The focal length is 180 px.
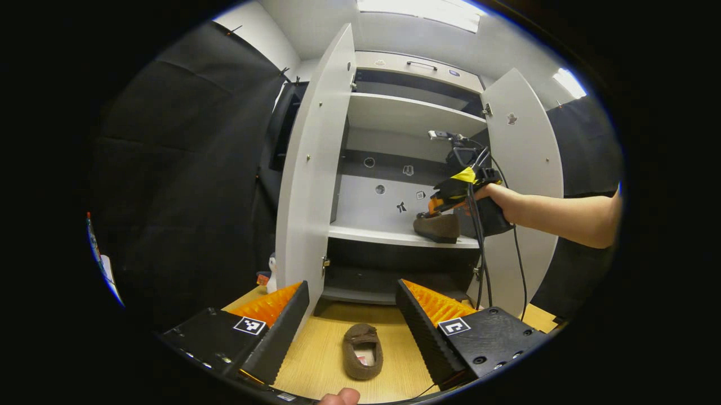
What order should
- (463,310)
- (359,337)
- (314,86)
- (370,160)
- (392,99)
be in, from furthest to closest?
1. (370,160)
2. (392,99)
3. (359,337)
4. (314,86)
5. (463,310)

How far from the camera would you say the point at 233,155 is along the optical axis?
2.085 ft

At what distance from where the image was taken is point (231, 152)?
618 mm

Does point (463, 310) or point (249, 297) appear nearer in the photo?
point (463, 310)

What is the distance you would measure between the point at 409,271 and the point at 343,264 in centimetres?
25.4

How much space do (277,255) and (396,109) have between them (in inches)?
21.88

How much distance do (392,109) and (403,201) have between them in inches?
15.61

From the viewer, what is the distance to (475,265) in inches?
17.75

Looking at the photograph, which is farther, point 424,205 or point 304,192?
point 424,205

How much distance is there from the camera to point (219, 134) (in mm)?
525

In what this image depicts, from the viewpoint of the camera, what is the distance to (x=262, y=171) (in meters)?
0.824

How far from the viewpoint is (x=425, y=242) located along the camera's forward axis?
1.383ft

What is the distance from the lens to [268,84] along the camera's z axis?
715 mm

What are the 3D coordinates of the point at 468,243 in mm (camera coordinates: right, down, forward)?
(304, 124, 425)

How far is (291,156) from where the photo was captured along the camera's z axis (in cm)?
17.9

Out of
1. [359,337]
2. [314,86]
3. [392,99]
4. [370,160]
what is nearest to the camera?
[314,86]

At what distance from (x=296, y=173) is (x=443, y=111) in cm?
51.1

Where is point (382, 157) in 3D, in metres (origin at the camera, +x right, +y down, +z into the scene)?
(0.091, -0.210, 0.683)

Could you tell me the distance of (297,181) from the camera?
19.5 centimetres

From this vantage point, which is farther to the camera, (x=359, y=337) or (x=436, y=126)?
(x=436, y=126)

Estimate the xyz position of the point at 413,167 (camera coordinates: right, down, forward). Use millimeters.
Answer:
(218, -169, 689)

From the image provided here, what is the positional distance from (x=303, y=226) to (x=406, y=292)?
0.557 ft

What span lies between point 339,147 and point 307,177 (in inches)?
9.15
